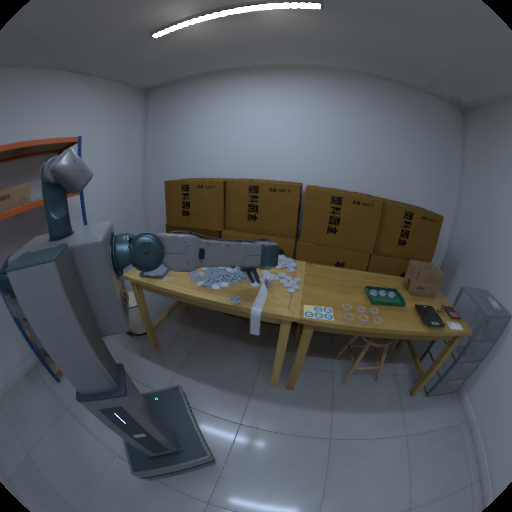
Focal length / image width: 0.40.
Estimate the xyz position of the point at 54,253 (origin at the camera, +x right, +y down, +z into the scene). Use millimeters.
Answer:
(-367, -5, 247)

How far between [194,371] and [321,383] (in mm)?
998

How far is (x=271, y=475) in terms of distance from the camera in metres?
0.685

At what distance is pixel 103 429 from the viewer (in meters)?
0.745

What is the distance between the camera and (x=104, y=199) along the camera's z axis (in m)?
1.779

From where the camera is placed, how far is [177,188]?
1.700 meters

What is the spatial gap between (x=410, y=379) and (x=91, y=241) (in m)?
2.220

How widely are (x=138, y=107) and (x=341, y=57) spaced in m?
2.341

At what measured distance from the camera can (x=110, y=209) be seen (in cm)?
189.5

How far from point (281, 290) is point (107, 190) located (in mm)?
2112

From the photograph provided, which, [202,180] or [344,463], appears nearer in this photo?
[344,463]

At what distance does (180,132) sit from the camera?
1976 millimetres

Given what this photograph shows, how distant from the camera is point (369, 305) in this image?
3.498ft

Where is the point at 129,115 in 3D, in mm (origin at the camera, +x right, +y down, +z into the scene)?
(-1519, -1687, 1732)

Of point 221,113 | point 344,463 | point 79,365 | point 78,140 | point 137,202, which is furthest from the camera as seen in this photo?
point 137,202

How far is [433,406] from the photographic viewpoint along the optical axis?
89.3 cm

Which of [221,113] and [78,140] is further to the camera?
[221,113]

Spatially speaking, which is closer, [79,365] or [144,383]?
[79,365]

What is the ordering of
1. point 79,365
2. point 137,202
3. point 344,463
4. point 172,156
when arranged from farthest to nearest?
1. point 137,202
2. point 172,156
3. point 344,463
4. point 79,365

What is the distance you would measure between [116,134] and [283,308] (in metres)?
2.467

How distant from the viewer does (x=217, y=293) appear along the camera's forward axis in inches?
44.97

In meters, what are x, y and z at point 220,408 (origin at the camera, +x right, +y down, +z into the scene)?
(-0.242, 1.041, 1.122)

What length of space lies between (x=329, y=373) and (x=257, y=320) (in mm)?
943
